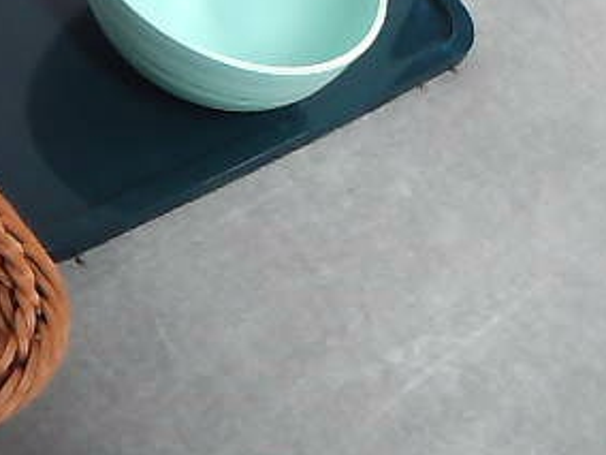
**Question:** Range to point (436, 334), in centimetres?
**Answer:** About 39.5 cm.

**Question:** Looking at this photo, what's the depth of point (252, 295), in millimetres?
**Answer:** Point (252, 295) sits about 375 mm away.

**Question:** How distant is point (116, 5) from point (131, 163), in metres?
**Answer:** My estimate is 0.060 m.

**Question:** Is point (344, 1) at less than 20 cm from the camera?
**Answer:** No.

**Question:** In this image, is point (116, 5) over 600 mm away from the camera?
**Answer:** No.

